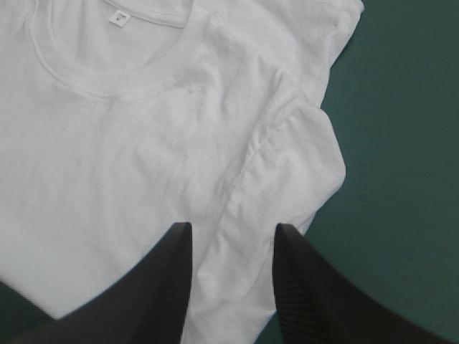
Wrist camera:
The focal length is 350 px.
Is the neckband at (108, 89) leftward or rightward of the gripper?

left

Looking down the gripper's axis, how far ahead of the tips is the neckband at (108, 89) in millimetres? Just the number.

206

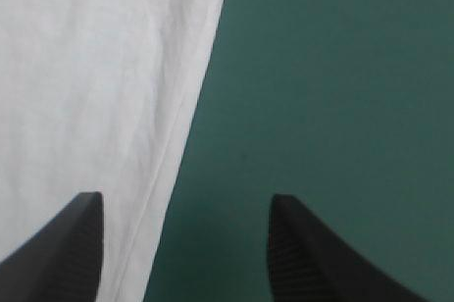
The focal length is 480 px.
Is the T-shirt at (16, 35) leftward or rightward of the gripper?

left

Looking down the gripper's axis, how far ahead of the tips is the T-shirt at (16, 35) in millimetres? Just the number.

177

